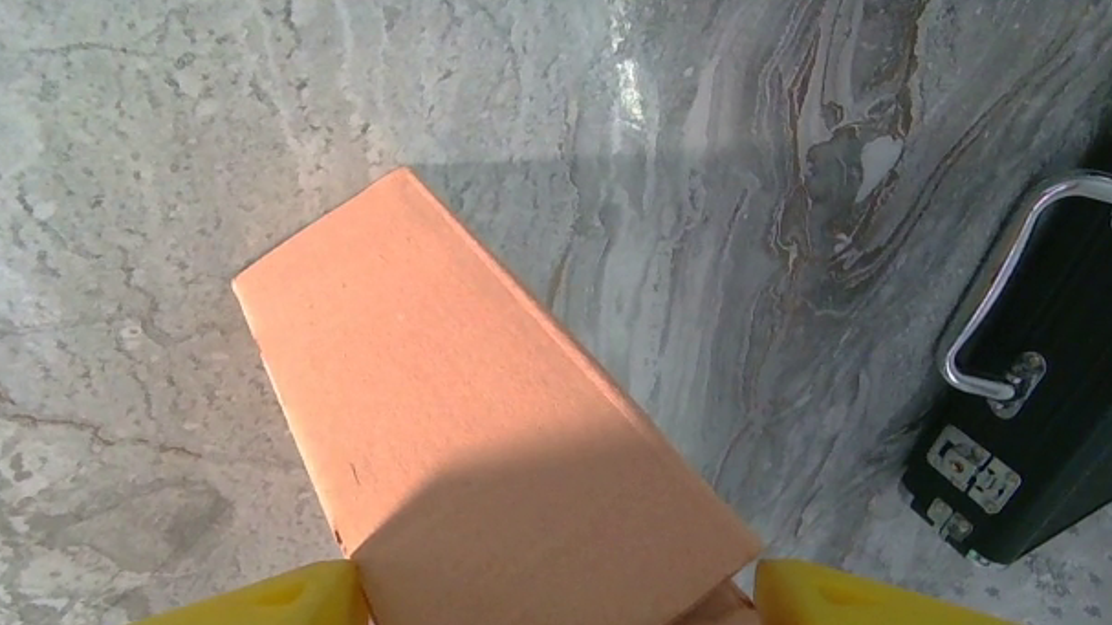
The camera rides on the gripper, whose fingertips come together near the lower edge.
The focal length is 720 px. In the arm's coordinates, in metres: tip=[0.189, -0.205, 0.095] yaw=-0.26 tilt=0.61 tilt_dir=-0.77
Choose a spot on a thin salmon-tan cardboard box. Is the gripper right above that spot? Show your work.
Thin salmon-tan cardboard box: pixel (546, 558)
Going straight down, the gripper lands at: (555, 599)
Offset right in the image ~ -0.002 m
Offset up in the image ~ 0.010 m
Image right, in the arm's axes = (cos(yaw), sin(yaw)) = (cos(-0.26), sin(-0.26)) = (0.966, -0.257)
Image up, in the arm's axes = (-sin(yaw), cos(yaw)) = (0.257, 0.966)
Move = offset right * image right + offset up * image up = -0.002 * (0.966, -0.257) + 0.010 * (0.257, 0.966) = (0.001, 0.010) m
Target = tip + move = (0.189, -0.205) + (0.001, 0.010) = (0.190, -0.195) m
Length of the move = sqrt(0.001**2 + 0.010**2) = 0.010 m
Lined up (within 0.02 m)? 0.010 < 0.02, so yes
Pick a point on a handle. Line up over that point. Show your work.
Handle: pixel (1096, 186)
Going straight down, the gripper lands at: (555, 599)
Offset right in the image ~ 0.268 m
Offset up in the image ~ -0.049 m (measured in the arm's xy plane; from this camera angle, the point appears above the landing spot)
Image right, in the arm's axes = (cos(yaw), sin(yaw)) = (cos(-0.26), sin(-0.26)) = (0.966, -0.257)
Image up, in the arm's axes = (-sin(yaw), cos(yaw)) = (0.257, 0.966)
Move = offset right * image right + offset up * image up = 0.268 * (0.966, -0.257) + (-0.049) * (0.257, 0.966) = (0.246, -0.116) m
Target = tip + move = (0.189, -0.205) + (0.246, -0.116) = (0.435, -0.321) m
Length of the move = sqrt(0.246**2 + (-0.116)**2) = 0.272 m
Already lined up (within 0.02 m)? 0.272 >= 0.02, so no
